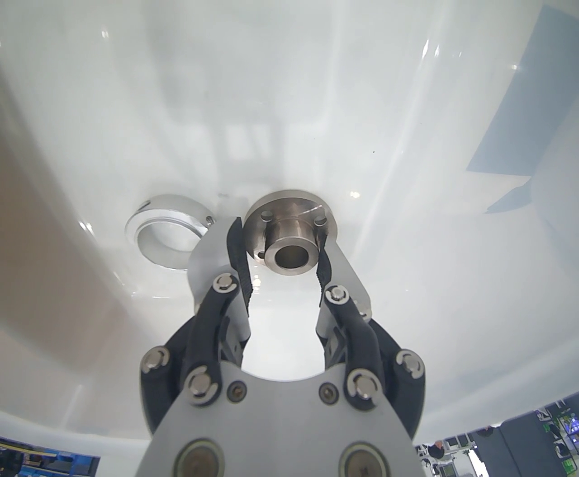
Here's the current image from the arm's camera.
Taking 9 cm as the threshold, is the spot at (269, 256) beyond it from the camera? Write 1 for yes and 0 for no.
1

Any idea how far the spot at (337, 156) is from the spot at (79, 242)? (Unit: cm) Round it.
roughly 16 cm

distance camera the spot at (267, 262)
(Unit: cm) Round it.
roughly 12 cm

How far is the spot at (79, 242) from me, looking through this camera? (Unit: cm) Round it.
roughly 12 cm

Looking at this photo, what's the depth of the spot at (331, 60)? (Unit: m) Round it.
roughly 0.08 m

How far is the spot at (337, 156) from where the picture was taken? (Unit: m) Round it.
roughly 0.11 m

